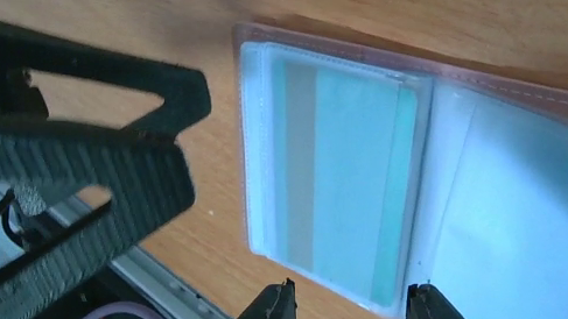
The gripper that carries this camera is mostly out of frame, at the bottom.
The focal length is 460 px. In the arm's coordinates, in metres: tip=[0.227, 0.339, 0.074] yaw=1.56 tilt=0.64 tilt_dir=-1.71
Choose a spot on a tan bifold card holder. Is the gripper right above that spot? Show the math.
Tan bifold card holder: at (556, 210)
Going straight down, the gripper lands at: (459, 206)
Gap right in the image ~ 0.026 m
Gap up in the image ~ 0.007 m
Image right, in the arm's axes = (cos(yaw), sin(yaw)) = (cos(1.56), sin(1.56)) = (0.011, 1.000)
Image up, in the arm's axes = (-sin(yaw), cos(yaw)) = (-1.000, 0.011)
Move = gap right * image right + gap up * image up = 0.026 * (0.011, 1.000) + 0.007 * (-1.000, 0.011) = (-0.007, 0.026) m
Target = tip + move = (0.227, 0.339) + (-0.007, 0.026) = (0.220, 0.365) m
Distance to move = sqrt((-0.007)**2 + 0.026**2) = 0.027 m
Lined up (within 0.02 m)? 0.027 >= 0.02, so no
